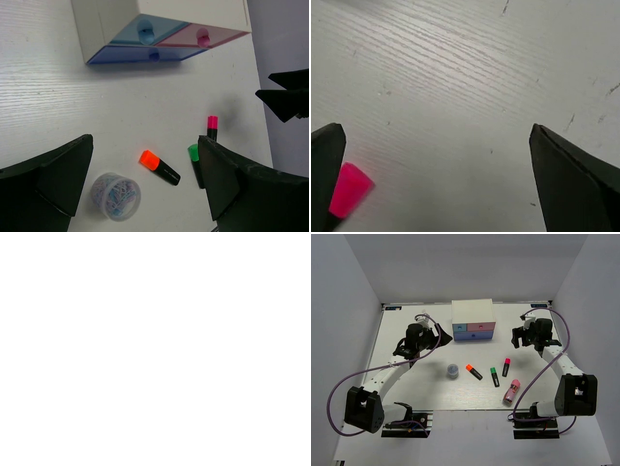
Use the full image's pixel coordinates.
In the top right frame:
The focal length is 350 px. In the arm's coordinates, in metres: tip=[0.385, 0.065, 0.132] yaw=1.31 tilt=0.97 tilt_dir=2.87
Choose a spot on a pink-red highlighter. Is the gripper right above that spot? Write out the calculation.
Pink-red highlighter: pixel (351, 189)
Going straight down, the gripper lands at: (440, 128)
Gap right in the picture ≈ -0.064 m
Gap up in the picture ≈ -0.044 m
Picture right, in the arm's axes = (cos(yaw), sin(yaw)) = (cos(1.31), sin(1.31)) = (0.258, 0.966)
Picture up, in the arm's axes = (-sin(yaw), cos(yaw)) = (-0.966, 0.258)
Move = gap right × picture right + gap up × picture up = -0.064 × (0.258, 0.966) + (-0.044) × (-0.966, 0.258) = (0.026, -0.073) m
Goal = tip + move = (0.385, 0.065) + (0.026, -0.073) = (0.411, -0.008) m
Length of the move = √(0.026² + (-0.073)²) = 0.077 m
Lined up (within 0.02 m)? 0.077 ≥ 0.02, so no
